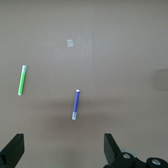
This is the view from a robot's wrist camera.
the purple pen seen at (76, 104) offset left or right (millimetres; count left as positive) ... -23
